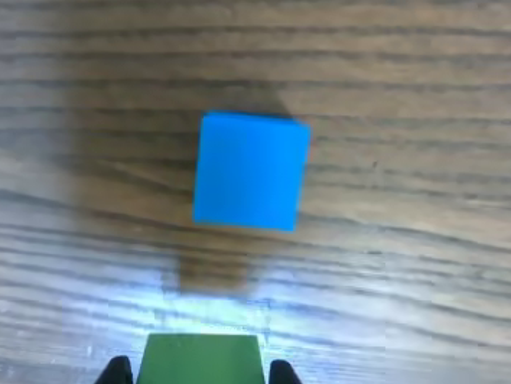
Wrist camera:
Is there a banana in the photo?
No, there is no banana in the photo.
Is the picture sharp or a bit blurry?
The picture is a bit blurry.
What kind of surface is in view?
A brown wood-grain surface
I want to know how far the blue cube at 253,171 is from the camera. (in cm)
11.8cm
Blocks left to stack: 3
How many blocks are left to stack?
There are 3 blocks left to stack.
